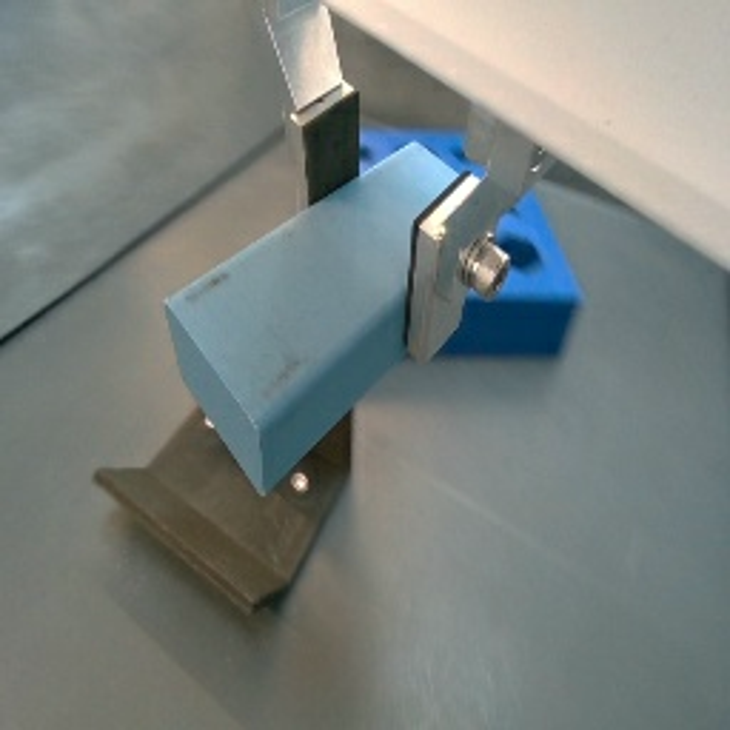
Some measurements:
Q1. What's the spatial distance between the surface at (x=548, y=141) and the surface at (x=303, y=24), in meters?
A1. Around 0.08 meters.

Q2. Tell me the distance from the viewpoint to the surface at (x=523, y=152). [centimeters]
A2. Roughly 10 centimeters from the viewpoint.

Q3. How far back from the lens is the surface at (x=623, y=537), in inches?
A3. Depth: 12 inches.

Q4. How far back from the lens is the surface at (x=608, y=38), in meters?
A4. Looks like 0.06 meters.

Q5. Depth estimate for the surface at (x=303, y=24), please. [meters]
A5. It's roughly 0.12 meters from the lens.

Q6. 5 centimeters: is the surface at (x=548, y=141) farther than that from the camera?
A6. yes

